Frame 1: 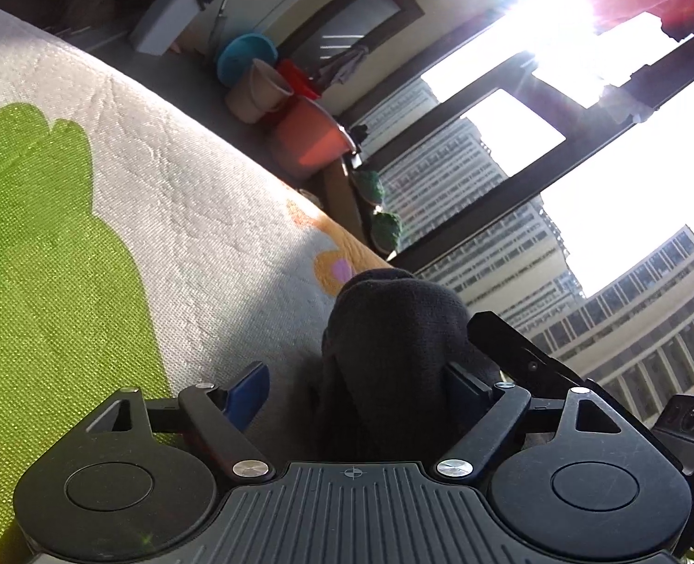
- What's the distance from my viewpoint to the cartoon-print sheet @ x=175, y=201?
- 0.161m
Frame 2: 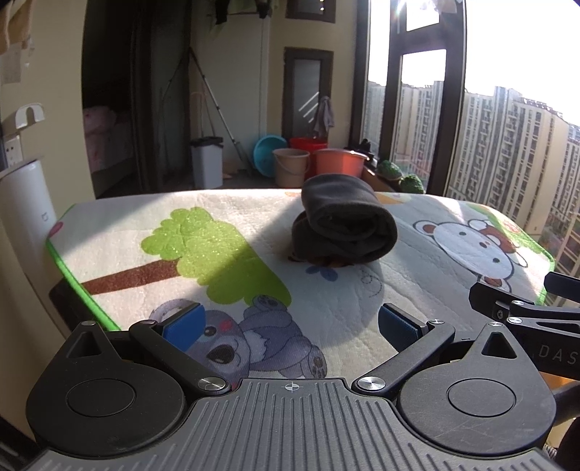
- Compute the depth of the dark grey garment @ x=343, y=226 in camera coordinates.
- 0.320m
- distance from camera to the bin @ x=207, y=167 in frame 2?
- 1.840m
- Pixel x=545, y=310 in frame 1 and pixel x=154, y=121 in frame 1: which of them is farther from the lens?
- pixel x=545, y=310 in frame 1
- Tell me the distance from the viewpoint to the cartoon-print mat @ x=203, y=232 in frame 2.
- 0.385m
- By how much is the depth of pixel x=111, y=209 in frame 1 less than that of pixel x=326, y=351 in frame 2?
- 0.100m
